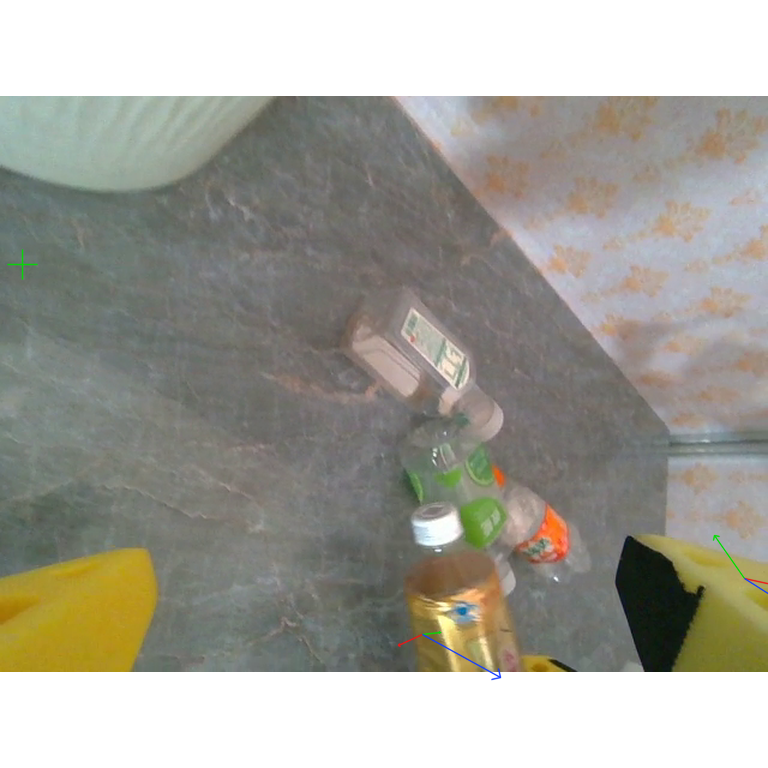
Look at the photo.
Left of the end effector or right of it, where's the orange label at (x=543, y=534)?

From what I can see, right.

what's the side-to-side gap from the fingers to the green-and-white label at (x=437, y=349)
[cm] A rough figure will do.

4 centimeters right or so.

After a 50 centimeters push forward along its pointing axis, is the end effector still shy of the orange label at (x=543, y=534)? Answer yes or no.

No

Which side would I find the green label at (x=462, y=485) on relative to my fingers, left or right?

Hmm, right.

